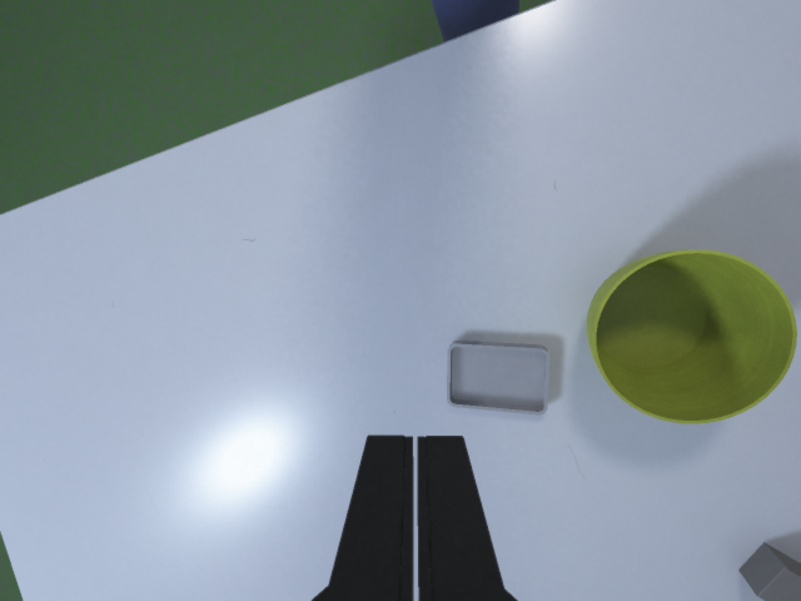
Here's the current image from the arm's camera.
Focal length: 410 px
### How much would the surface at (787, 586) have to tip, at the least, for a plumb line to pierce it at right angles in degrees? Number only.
0

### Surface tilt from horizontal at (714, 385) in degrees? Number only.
82

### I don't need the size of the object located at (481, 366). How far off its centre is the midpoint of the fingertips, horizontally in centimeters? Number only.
4.3

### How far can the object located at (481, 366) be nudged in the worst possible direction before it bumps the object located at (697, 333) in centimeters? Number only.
2.8

